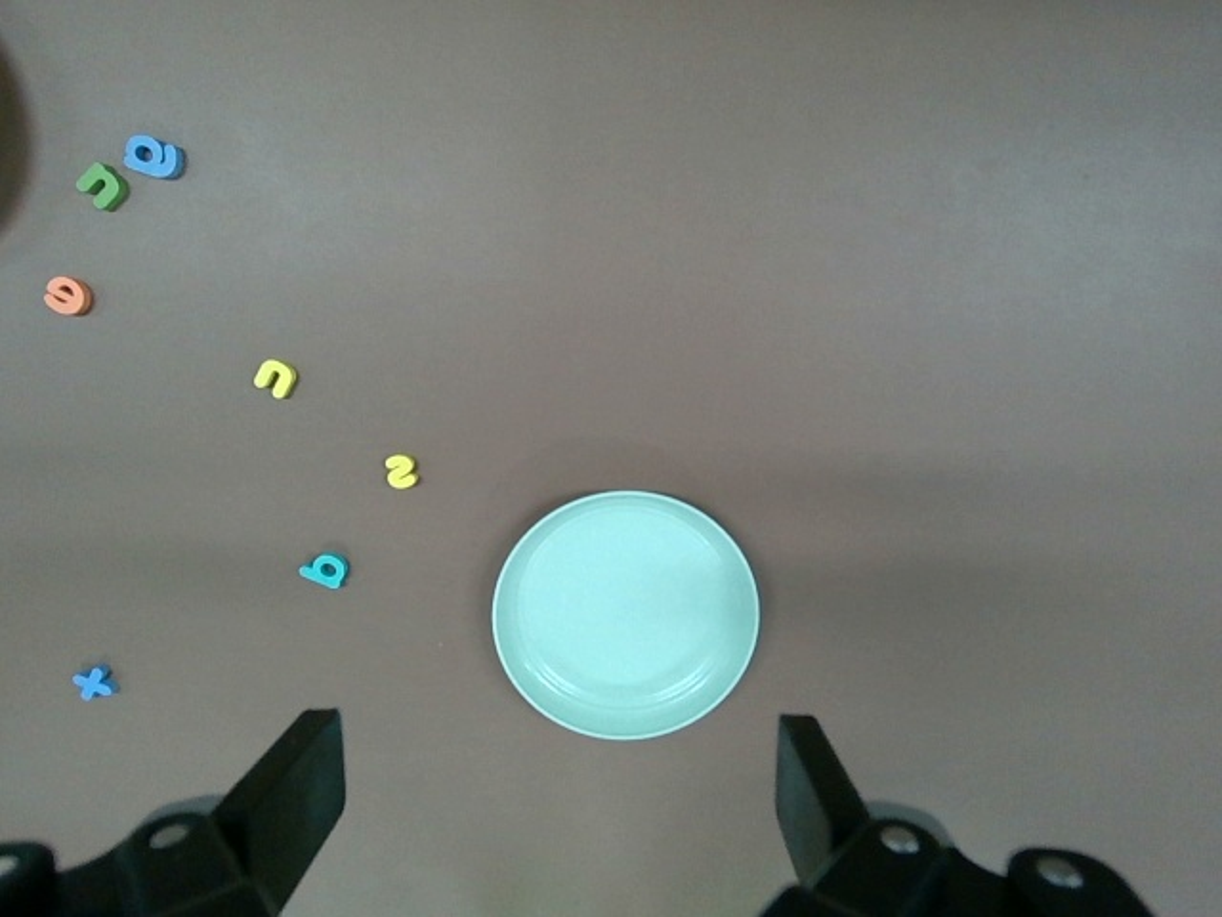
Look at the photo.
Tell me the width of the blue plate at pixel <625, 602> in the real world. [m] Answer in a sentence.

The width across the blue plate at pixel <625, 602> works out to 0.198 m.

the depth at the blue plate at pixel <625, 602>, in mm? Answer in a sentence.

The blue plate at pixel <625, 602> is at a depth of 570 mm.

